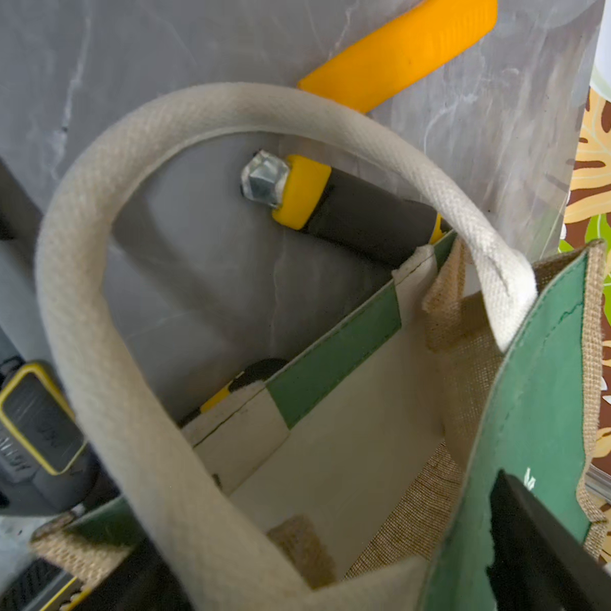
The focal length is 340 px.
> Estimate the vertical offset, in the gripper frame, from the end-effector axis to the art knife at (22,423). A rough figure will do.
Up: 2 centimetres.
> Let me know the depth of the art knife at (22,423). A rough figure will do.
10 centimetres.
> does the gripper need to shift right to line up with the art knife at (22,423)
No.
